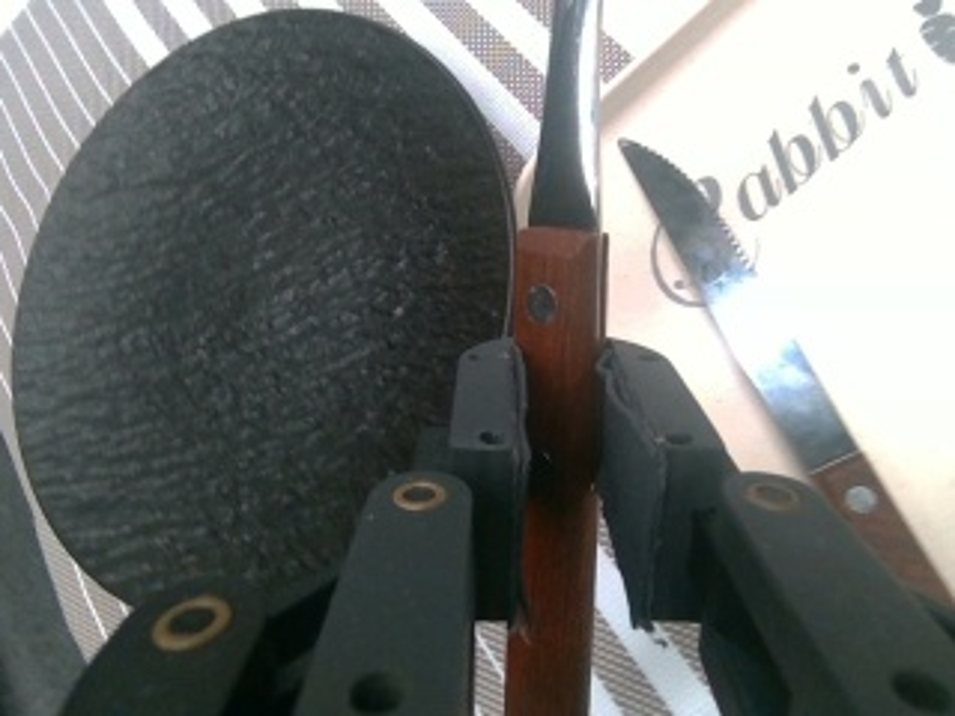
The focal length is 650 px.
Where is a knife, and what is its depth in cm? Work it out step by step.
Location: (762, 344)
Opposite edges: (760, 389), (806, 361)
Span in pixels = sqrt((806 - 760)^2 + (389 - 361)^2) = 54 px
Actual span: about 1.4 cm
Distance = focal length * actual span / span in pixels = 650 * 1.4 / 54 = 16.9 cm
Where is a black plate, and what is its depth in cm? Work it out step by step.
Location: (267, 281)
Opposite edges: (62, 541), (434, 63)
Span in pixels = sqrt((434 - 62)^2 + (541 - 63)^2) = 606 px
Actual span: about 20.8 cm
Distance = focal length * actual span / span in pixels = 650 * 20.8 / 606 = 22.3 cm
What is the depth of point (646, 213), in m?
0.189
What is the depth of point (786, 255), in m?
0.174
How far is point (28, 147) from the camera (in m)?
0.305
